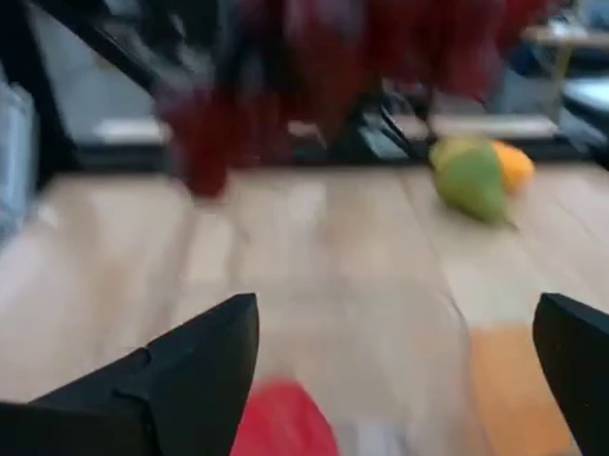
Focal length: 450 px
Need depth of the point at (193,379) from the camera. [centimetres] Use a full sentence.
The camera sees the point at (193,379) at a depth of 7.3cm.
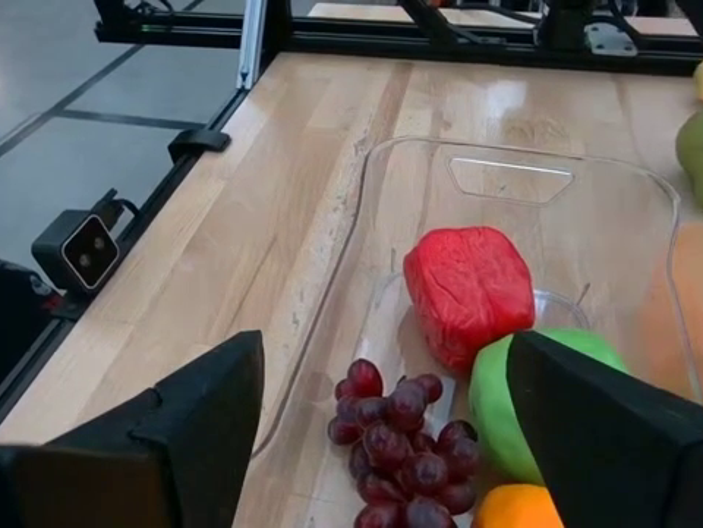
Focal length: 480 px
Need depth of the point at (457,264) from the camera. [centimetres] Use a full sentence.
The camera sees the point at (457,264) at a depth of 26.9cm.
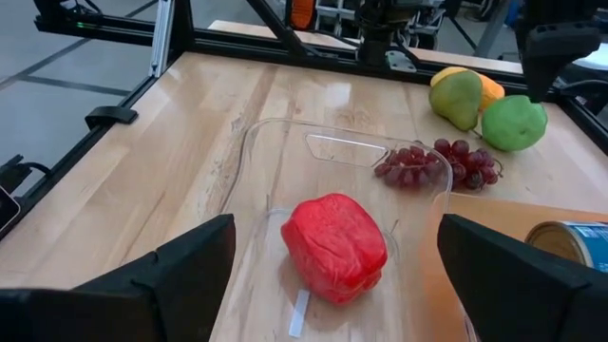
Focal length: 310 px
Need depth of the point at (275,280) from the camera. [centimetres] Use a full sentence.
The camera sees the point at (275,280) at a depth of 26.8cm.
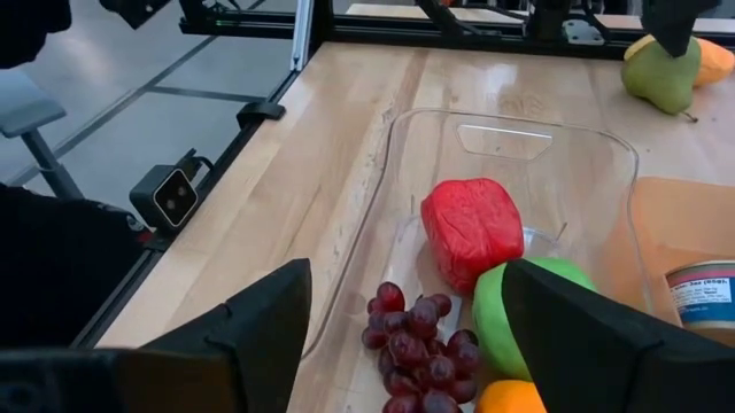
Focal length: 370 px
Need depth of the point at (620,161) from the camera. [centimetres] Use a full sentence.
The camera sees the point at (620,161) at a depth of 39.3cm.
